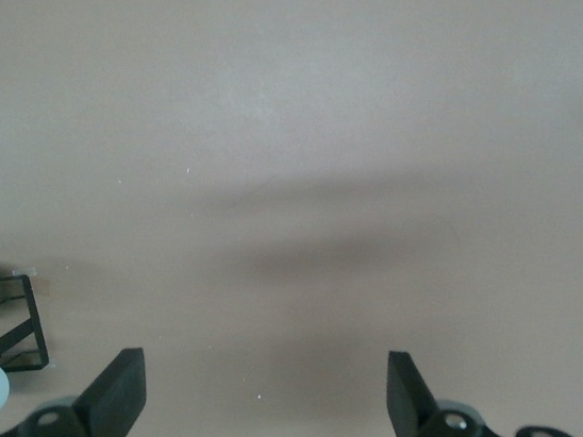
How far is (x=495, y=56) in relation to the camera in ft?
1.595

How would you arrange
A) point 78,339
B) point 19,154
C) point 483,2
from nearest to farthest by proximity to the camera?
point 483,2 → point 19,154 → point 78,339

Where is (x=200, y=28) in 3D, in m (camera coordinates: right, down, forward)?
(-0.108, -0.226, 0.483)

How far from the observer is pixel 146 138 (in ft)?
1.669

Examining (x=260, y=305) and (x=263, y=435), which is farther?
(x=263, y=435)

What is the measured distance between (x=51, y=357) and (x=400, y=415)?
58.2 centimetres

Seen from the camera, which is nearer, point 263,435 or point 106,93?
point 106,93

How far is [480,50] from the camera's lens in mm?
485

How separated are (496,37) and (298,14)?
23.9 cm

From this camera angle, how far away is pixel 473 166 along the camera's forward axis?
1.680 ft

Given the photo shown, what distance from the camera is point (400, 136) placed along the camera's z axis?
506 millimetres

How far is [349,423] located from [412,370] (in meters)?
0.512

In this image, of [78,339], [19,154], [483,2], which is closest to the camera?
[483,2]

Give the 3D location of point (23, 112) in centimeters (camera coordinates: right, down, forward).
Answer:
(-32.9, -13.1, 50.3)

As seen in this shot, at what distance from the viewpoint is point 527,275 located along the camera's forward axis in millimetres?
539

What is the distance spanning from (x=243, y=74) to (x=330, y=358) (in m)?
0.387

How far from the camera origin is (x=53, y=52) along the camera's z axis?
490 mm

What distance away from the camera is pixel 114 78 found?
0.495m

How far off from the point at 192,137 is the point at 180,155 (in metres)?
0.027

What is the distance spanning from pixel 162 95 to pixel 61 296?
29.8 centimetres

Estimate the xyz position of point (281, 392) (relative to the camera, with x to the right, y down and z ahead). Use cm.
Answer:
(-1.4, 24.1, 57.3)

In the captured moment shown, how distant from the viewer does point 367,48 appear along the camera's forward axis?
0.486m
